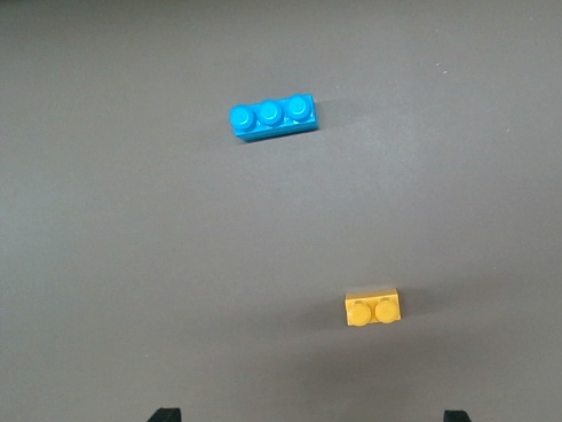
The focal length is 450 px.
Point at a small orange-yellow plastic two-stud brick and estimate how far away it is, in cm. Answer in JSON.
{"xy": [370, 307], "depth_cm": 51.3}
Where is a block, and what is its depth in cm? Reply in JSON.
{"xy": [284, 116], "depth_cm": 50.0}
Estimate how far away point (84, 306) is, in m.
0.569
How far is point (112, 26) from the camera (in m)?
0.532
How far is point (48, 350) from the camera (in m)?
0.576
